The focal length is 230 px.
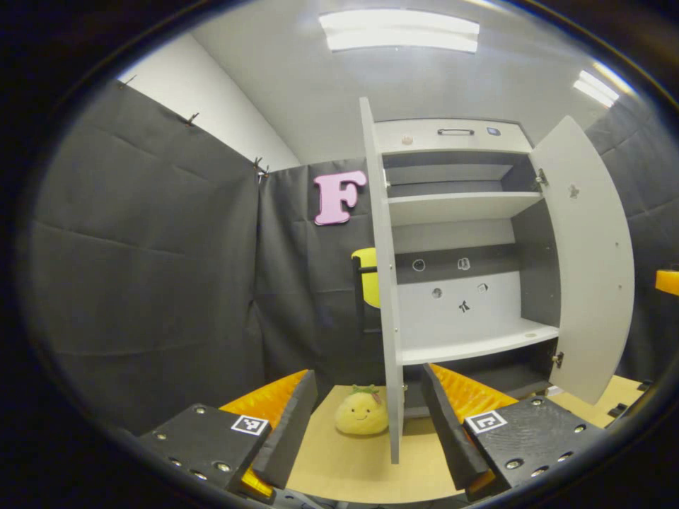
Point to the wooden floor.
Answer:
(338, 466)

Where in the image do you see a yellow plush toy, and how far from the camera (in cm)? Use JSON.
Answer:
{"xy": [361, 412], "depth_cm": 44.7}

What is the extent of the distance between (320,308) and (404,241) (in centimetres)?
44.5

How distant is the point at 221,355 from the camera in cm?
63.5

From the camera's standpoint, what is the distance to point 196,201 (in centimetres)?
61.7

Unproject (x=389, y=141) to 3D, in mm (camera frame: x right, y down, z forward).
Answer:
(103, -287, 434)

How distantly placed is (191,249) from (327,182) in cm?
61.7

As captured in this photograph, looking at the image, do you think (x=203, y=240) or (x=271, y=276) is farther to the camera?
(x=271, y=276)

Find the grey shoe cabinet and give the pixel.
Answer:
[458, 208]

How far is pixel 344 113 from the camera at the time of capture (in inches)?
56.17

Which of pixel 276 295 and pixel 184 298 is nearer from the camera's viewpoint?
pixel 184 298

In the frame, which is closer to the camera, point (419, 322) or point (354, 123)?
point (419, 322)

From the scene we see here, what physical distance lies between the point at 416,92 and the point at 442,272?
1.348 m

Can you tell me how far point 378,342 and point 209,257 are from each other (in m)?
0.732

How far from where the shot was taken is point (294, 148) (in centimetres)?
190.6

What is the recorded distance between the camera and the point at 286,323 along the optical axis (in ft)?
2.886

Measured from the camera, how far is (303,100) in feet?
4.120

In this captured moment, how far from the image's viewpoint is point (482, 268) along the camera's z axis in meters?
0.654

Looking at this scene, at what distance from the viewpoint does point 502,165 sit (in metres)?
0.502

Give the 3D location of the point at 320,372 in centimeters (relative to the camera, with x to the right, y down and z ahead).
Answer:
(-9.6, 57.9, 86.2)
